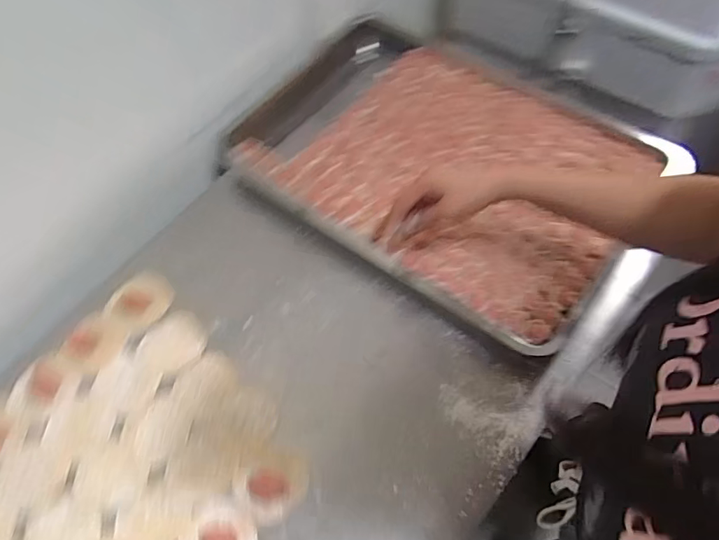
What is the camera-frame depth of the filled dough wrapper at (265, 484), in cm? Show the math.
Opposite edges: (244, 510), (300, 459)
Actual size across the view ≈ 8.8 cm
Size in pixels = sqrt((300 - 244)^2 + (510 - 459)^2) = 76 px
Focal length ≈ 480 px
Distance = focal length * actual size / size in pixels = 480 * 8.8 / 76 = 55.6 cm
